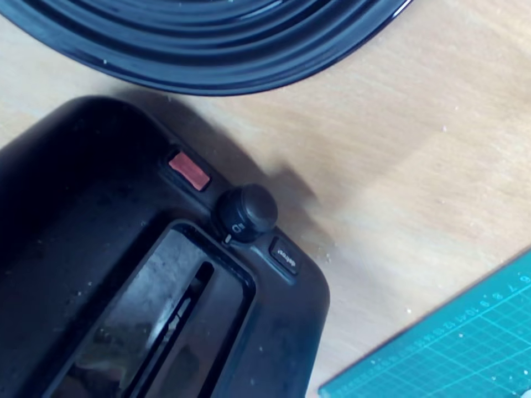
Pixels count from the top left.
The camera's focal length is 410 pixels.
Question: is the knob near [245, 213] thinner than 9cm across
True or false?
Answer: true

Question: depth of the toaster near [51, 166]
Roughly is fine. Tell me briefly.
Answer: 22cm, roughly.

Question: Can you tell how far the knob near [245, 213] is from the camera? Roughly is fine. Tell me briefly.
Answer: Somewhere near 26cm.

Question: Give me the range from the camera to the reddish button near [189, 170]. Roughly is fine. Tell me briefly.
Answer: It's roughly 27cm from the lens.

